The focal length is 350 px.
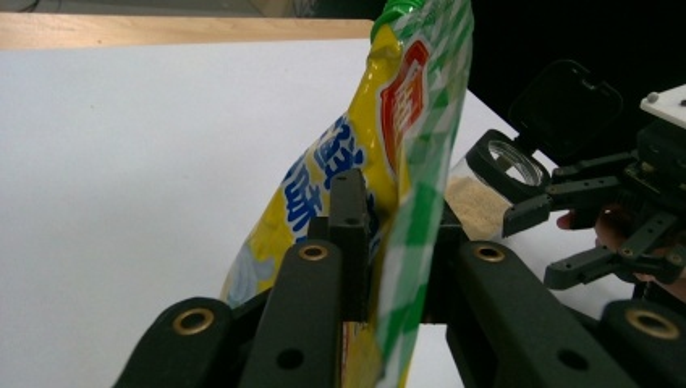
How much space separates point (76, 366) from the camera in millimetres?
167

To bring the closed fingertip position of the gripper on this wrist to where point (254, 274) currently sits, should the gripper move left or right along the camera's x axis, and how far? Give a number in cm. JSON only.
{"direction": "left", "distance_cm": 4.5}

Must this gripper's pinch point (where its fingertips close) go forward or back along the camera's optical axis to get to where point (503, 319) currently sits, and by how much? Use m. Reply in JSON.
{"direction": "back", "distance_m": 0.057}

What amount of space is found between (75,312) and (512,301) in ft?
0.691

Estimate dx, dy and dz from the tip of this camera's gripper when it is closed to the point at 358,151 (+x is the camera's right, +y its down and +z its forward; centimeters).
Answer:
(-0.5, -1.4, -1.1)

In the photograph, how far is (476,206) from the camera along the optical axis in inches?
12.64

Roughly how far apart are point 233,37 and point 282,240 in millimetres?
401

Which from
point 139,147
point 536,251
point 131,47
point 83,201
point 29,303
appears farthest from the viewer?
point 536,251

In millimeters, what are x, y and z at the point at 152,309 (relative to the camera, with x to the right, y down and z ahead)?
(-107, 65, 196)

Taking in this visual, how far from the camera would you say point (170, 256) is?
21.9 cm

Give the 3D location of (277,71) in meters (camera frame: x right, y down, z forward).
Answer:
(-0.075, -0.140, 0.401)

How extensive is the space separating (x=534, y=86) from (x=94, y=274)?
37.6cm

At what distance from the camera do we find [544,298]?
0.059 m

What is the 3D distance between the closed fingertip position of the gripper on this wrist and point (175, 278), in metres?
0.157

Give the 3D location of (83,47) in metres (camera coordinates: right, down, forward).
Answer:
(-0.245, -0.138, 0.329)

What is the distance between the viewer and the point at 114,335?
0.593 ft

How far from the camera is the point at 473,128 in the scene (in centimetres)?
52.1

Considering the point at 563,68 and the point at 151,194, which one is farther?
the point at 563,68

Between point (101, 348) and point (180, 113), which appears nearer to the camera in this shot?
point (101, 348)

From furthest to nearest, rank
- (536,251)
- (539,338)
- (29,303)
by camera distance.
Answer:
(536,251)
(29,303)
(539,338)

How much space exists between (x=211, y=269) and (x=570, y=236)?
427mm

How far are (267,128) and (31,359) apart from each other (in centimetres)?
23.2

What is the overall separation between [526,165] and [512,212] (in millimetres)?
96

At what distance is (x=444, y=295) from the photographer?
82mm

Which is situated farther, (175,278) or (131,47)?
(131,47)

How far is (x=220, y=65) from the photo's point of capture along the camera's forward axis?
0.366 metres

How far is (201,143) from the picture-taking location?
28.7cm
